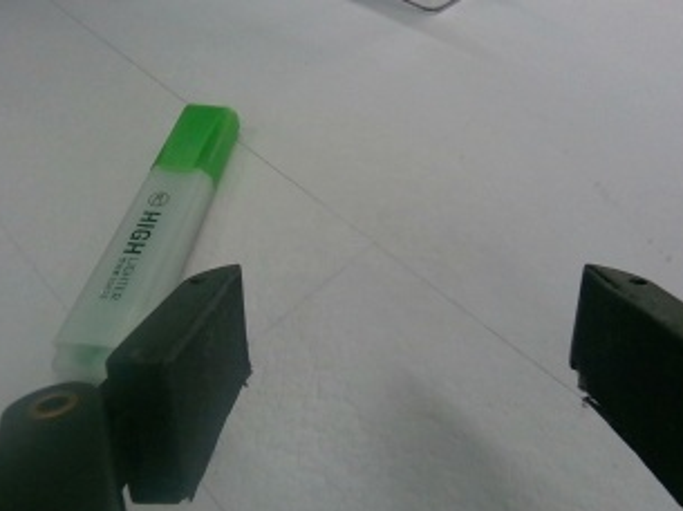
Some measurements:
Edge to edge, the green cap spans 2 cm.
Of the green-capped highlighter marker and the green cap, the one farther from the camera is the green cap.
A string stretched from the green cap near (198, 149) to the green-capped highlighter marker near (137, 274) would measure 6 cm.
